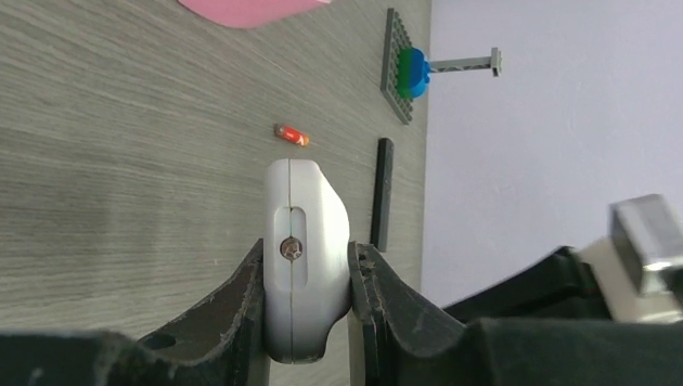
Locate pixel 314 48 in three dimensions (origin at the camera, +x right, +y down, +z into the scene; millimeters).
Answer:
(-26, -139, 447)

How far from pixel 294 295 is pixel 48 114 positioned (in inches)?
6.33

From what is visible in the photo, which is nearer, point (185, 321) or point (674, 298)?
point (185, 321)

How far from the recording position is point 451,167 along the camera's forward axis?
91.8 cm

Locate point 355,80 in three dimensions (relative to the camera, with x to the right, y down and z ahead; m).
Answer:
(0.015, -0.131, 0.547)

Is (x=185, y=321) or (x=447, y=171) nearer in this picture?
(x=185, y=321)

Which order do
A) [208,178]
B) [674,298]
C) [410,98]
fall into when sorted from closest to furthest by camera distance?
1. [674,298]
2. [208,178]
3. [410,98]

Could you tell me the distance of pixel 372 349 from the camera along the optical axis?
0.081 meters

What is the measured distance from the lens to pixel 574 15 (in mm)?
870

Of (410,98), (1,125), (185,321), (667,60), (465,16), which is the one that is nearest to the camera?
(185,321)

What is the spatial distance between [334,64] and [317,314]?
1.362ft

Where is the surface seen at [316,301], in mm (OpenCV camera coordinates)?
(-6, 25, 106)

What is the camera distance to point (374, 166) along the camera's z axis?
0.620m

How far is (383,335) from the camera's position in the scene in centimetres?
7.5

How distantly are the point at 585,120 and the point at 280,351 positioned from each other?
0.880 metres

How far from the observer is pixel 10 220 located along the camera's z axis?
0.185 metres

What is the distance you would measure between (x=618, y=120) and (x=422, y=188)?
0.357 metres

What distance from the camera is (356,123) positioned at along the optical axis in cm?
55.0

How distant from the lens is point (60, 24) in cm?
20.4

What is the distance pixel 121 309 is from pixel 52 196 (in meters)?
0.071

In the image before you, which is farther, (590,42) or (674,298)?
(590,42)

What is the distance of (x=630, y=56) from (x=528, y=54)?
167 mm

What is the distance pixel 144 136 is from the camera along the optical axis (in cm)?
25.2
